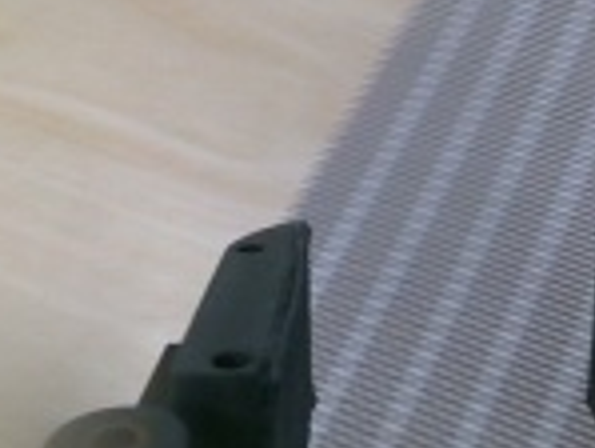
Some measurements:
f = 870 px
From the camera, how far is the spot at pixel [485, 410] in cm? Reply in plain English. It's about 15.3 cm away.
From the camera, how far is the spot at pixel [377, 226] in cm? Reply in plain English. It's about 17.5 cm away.
From the camera, how far is the spot at pixel [449, 278] in cm? Reply in plain English. It's about 16.7 cm away.
From the camera, how far is the spot at pixel [501, 314] in cm? Reply in plain English. It's about 16.2 cm away.
From the camera, how far is the spot at pixel [509, 374] in cm? Reply in plain English. It's about 15.6 cm away.
From the camera, how far is the spot at pixel [541, 58] in cm? Reply in plain English. It's about 19.2 cm away.
